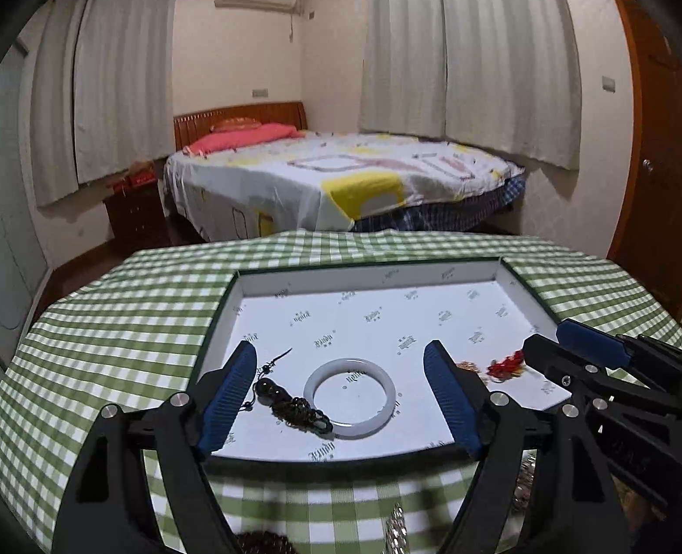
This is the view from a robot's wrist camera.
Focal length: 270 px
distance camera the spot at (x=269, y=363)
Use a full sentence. The spot at (x=269, y=363) is at a depth of 22.3 centimetres.
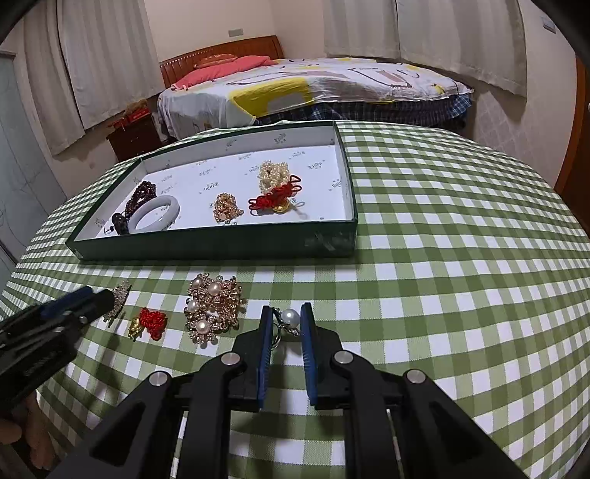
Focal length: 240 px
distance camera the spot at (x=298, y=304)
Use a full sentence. The spot at (x=298, y=304) is at a depth of 14.8 centimetres.
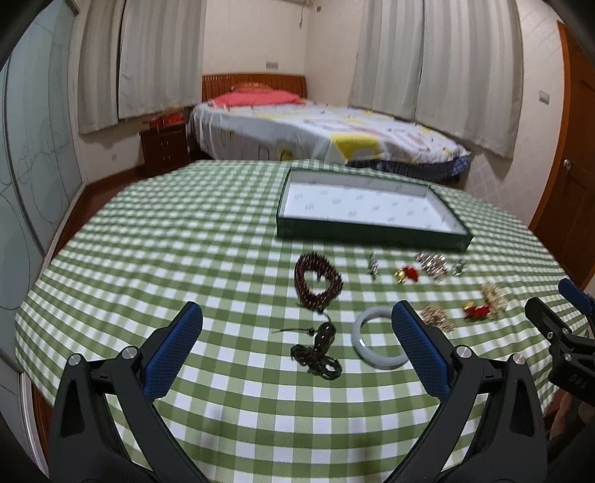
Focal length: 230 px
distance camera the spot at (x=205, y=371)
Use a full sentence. The spot at (x=205, y=371) is at a depth of 16.8 centimetres.
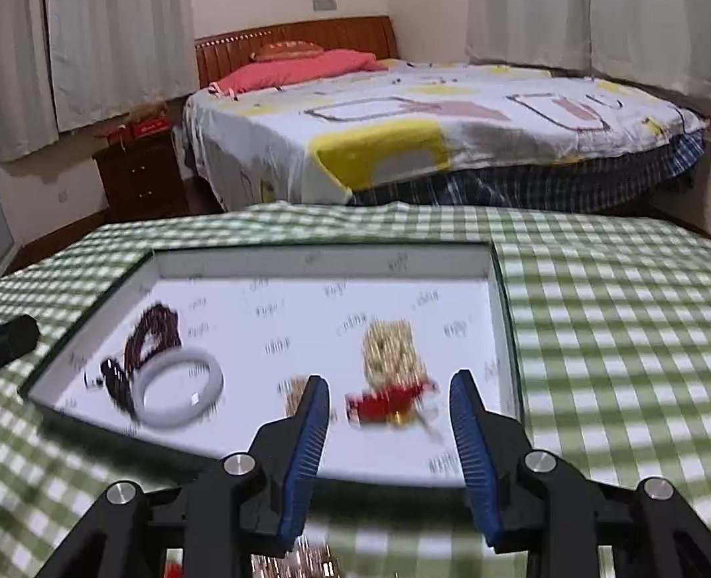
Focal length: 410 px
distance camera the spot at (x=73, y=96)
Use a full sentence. The spot at (x=73, y=96) is at a depth of 172.2 centimetres.
